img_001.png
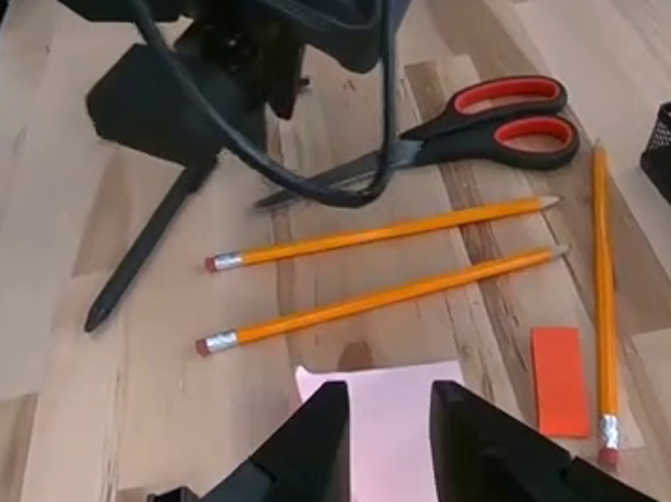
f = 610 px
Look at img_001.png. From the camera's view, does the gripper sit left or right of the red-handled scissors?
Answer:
Left.
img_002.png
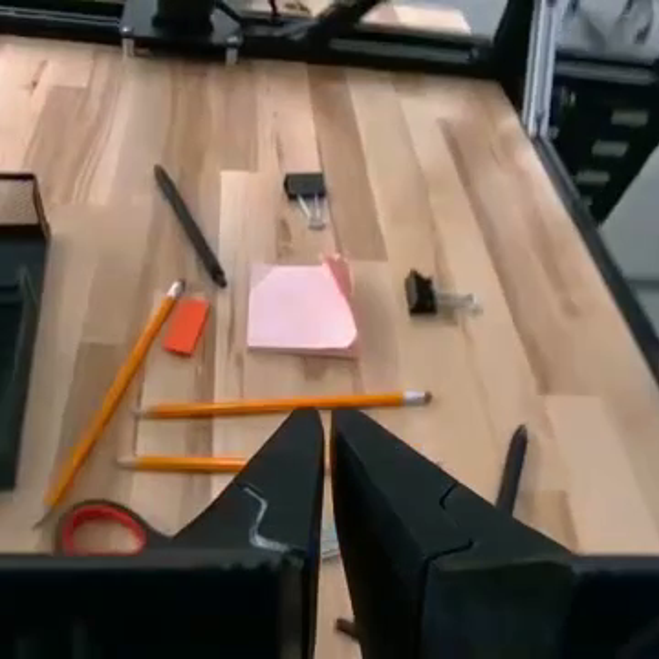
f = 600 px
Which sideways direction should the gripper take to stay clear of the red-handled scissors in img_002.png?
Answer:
Right.
